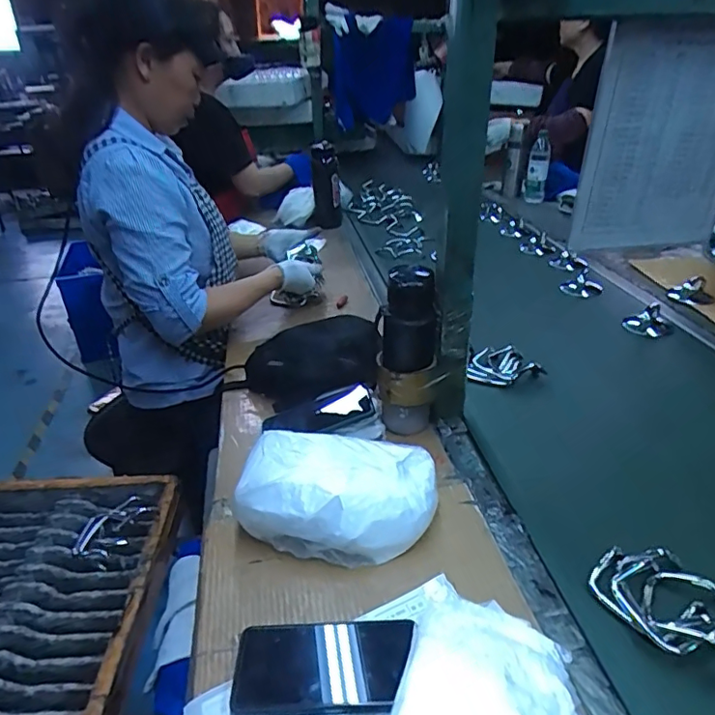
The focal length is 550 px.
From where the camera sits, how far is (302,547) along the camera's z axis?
590 mm

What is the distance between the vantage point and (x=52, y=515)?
36.16 inches

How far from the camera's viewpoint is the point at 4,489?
38.21 inches

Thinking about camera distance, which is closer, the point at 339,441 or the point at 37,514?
the point at 339,441

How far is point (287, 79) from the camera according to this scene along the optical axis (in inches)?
75.67

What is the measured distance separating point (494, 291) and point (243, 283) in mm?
722

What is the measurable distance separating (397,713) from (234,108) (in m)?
1.902

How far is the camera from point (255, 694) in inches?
18.26

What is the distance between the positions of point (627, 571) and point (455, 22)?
1.877 ft

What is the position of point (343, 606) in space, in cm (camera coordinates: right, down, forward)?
(-1.4, 24.6, 54.0)

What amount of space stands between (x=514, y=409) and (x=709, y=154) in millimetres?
435

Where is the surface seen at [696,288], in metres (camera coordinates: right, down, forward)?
(0.698, -0.142, 1.125)

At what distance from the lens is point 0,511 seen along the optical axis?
3.097 feet

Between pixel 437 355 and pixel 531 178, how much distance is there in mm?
1245

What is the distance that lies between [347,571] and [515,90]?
212.3 centimetres

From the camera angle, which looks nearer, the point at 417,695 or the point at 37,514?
the point at 417,695

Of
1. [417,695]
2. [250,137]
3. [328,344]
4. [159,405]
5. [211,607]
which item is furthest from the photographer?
[250,137]

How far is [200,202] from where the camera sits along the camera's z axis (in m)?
1.040

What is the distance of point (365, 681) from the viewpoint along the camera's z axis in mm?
466

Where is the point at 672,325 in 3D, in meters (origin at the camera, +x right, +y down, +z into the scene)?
(0.599, -0.061, 1.036)

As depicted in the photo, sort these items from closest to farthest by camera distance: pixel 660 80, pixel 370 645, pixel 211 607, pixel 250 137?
pixel 370 645
pixel 211 607
pixel 660 80
pixel 250 137

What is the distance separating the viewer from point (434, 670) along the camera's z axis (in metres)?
0.449

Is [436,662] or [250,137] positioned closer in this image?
[436,662]
